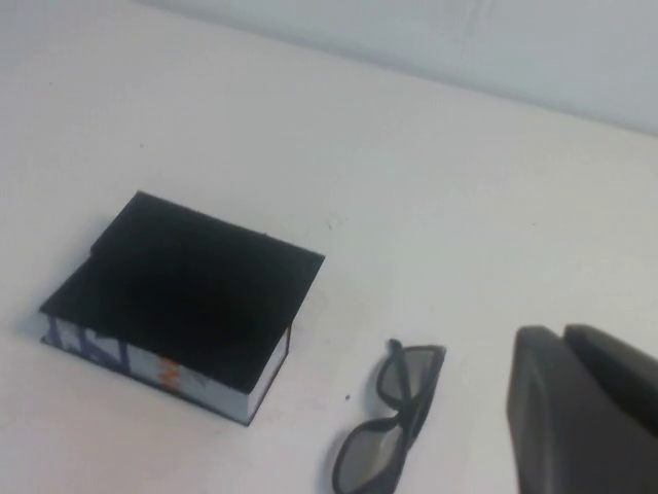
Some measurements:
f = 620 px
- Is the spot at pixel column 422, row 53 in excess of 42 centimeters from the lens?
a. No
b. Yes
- b
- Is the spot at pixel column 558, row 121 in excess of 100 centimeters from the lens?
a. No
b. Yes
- a
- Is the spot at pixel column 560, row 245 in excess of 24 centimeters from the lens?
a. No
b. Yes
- b
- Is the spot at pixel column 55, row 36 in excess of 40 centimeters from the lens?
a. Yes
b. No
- a
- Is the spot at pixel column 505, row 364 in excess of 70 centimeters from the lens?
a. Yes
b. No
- b
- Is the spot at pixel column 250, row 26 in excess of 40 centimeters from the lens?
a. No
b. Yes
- b
